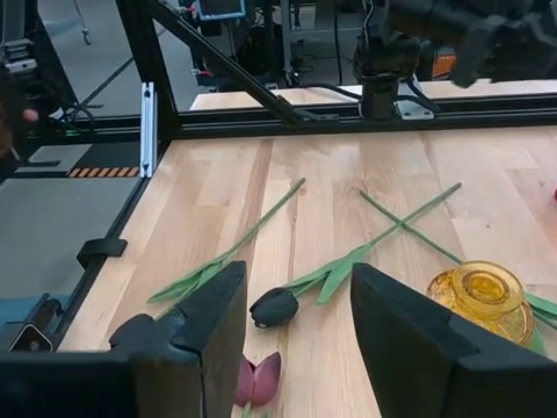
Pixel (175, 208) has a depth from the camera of 20 inches.
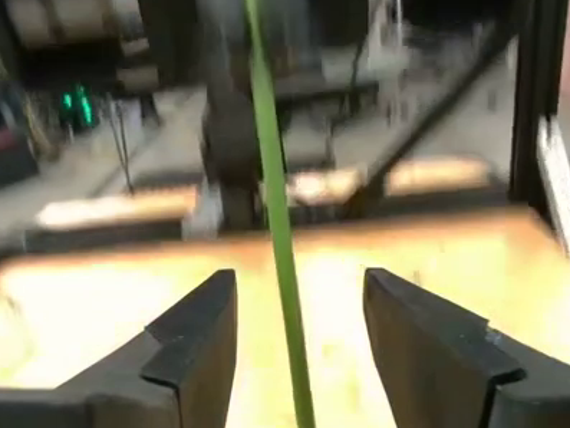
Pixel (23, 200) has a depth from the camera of 132 inches.
